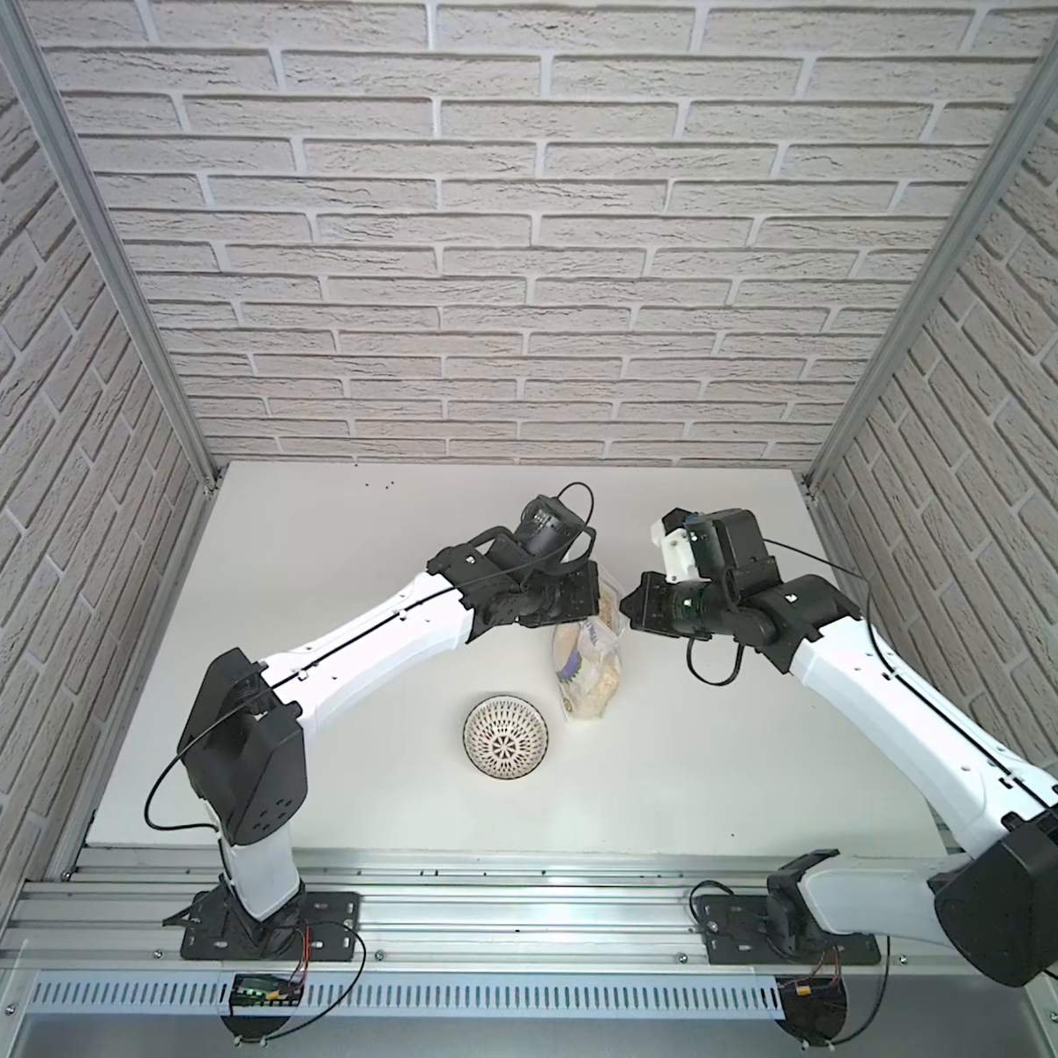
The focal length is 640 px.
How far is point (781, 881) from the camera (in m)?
0.673
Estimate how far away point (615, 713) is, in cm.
91.6
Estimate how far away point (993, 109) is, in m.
0.789
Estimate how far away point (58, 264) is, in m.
0.827
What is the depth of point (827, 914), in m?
0.623
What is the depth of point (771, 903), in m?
0.671
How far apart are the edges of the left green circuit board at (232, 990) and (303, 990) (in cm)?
8.6
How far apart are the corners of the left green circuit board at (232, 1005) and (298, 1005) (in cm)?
7.2
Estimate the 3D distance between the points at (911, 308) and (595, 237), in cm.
49.9
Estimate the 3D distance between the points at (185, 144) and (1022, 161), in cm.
106.1
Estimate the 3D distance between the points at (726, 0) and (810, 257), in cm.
35.9
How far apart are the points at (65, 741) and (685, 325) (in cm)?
108.3
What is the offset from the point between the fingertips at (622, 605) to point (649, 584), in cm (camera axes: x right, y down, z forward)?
0.6, -3.4, -10.6
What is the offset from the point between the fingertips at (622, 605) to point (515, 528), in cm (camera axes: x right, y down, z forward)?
-14.5, -9.5, -15.9
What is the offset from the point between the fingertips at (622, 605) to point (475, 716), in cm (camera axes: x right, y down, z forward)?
-18.7, 15.8, 6.0
